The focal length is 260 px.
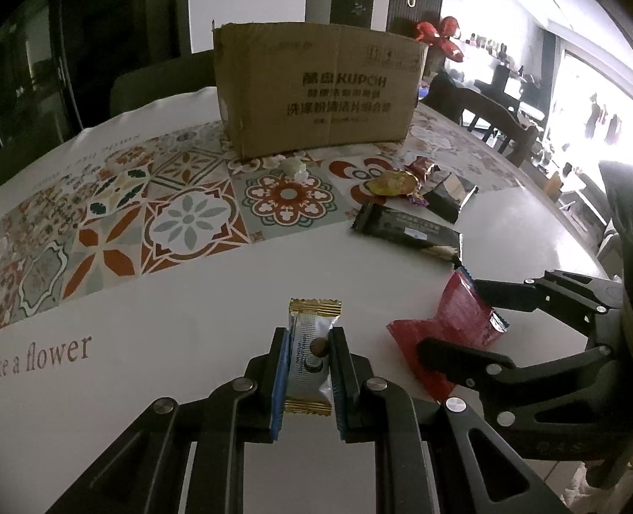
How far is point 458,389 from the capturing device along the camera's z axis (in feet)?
0.413

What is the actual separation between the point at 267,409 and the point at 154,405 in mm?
35

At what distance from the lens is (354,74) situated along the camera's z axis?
22.6 centimetres

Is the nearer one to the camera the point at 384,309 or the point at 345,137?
the point at 384,309

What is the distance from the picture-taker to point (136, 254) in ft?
0.572

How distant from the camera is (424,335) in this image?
12.9 cm

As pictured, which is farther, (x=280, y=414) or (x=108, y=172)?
(x=108, y=172)

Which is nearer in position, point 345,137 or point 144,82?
point 345,137

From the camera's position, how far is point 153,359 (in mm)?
125

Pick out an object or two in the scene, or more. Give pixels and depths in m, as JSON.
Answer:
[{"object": "patterned runner", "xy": [142, 201], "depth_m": 0.217}, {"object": "cardboard box", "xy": [316, 103], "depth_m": 0.240}]

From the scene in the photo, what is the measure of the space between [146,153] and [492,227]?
17.18 inches

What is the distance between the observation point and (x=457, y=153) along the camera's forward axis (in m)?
0.339

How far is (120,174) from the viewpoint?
0.836 feet

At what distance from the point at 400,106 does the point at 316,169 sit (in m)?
0.147

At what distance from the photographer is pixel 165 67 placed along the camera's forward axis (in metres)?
0.462

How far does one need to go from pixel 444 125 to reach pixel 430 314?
433 millimetres

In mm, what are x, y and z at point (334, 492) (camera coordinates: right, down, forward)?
(10, 115, 89)

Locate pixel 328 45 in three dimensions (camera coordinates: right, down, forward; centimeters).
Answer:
(1.3, -20.4, 19.0)
